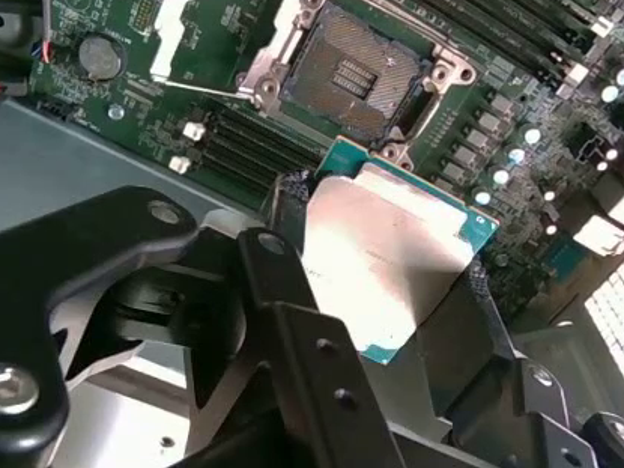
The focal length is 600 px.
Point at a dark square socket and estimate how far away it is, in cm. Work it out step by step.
Pixel: (355, 72)
Opposite edges: (303, 48), (402, 105)
Size in pixels = √((402 - 303)² + (105 - 48)²) = 114 px
Real size ≈ 5.6 cm
Depth = focal length × real size / size in pixels = 600 × 5.6 / 114 = 29.5 cm
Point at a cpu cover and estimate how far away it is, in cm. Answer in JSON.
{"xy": [229, 20], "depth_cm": 28.0}
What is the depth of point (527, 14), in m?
0.27
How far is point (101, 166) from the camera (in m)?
0.30
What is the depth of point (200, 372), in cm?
10.9
